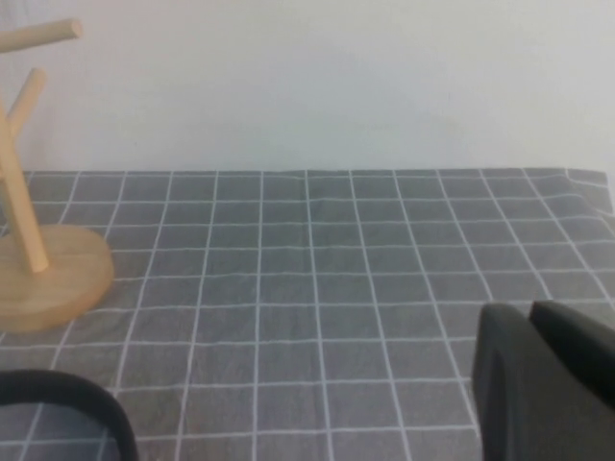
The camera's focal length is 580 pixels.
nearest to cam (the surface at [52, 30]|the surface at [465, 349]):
The surface at [52, 30]
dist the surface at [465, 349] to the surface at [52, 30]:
0.366 m
